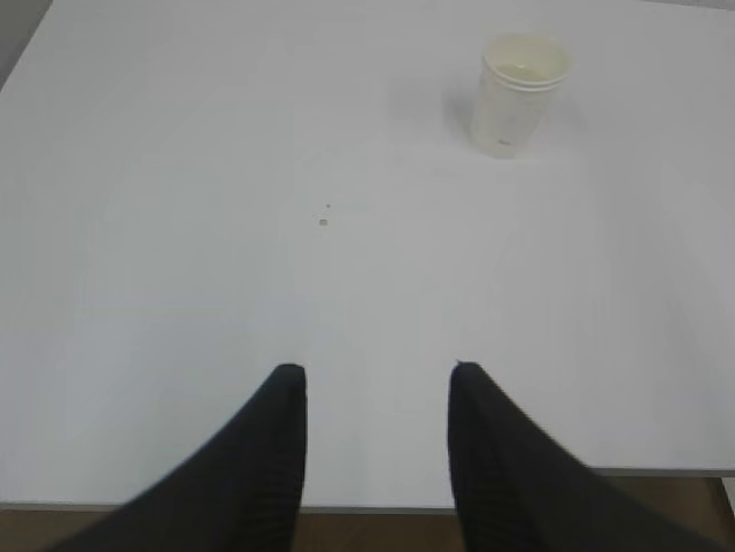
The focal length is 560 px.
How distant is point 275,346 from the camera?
38.6 cm

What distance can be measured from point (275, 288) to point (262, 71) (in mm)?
248

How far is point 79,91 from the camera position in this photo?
0.509 metres

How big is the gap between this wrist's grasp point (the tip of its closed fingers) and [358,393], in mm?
259

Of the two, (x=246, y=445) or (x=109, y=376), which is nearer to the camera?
(x=246, y=445)

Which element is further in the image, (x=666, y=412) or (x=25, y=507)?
(x=666, y=412)

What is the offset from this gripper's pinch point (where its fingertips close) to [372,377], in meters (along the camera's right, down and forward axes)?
(0.001, 0.049, 0.260)

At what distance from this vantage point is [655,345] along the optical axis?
416 millimetres

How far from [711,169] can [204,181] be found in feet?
1.511

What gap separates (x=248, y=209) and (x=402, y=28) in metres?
0.299

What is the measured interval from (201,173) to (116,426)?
8.34 inches

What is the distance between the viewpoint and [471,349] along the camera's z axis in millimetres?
400

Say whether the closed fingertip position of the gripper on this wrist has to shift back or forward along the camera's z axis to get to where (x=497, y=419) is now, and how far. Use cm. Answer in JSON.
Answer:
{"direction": "back", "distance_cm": 2.8}

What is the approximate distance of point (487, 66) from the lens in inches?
17.90

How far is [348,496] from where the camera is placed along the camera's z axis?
33.6 cm

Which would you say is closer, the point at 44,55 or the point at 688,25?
the point at 44,55

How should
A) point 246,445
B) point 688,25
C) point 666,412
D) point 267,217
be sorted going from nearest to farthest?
point 246,445 < point 666,412 < point 267,217 < point 688,25

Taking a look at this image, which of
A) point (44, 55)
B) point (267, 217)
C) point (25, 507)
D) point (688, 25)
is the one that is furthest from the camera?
point (688, 25)

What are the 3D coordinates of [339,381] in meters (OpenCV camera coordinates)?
(-0.019, 0.082, 0.376)

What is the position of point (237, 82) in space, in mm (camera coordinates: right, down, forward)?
(-124, -166, 539)

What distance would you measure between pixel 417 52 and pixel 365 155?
0.545ft

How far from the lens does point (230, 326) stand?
39.2cm

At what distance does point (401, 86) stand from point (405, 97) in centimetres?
1.6

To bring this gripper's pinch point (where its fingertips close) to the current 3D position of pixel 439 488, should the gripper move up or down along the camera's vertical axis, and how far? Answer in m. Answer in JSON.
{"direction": "down", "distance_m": 0.108}

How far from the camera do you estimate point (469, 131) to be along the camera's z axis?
0.533 m

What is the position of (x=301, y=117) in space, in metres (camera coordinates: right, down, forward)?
(-0.061, -0.128, 0.520)

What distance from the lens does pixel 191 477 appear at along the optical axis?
3.04 inches
